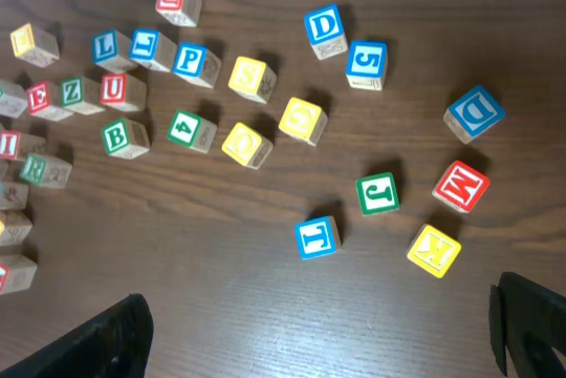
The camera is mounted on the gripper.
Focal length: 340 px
From the wrist camera, does the cube near (367, 63) show up left or right of the gripper? -> The side of the gripper that the cube near (367, 63) is on is the right.
From the wrist camera, does the yellow block near (434, 250) show up left or right of the gripper? -> The side of the gripper that the yellow block near (434, 250) is on is the right.
What is the remaining forward travel for the fingers to reach the cube near (367, 63)? -> Looking down the gripper's axis, the fingertips are behind the cube near (367, 63) by 22.6 cm.
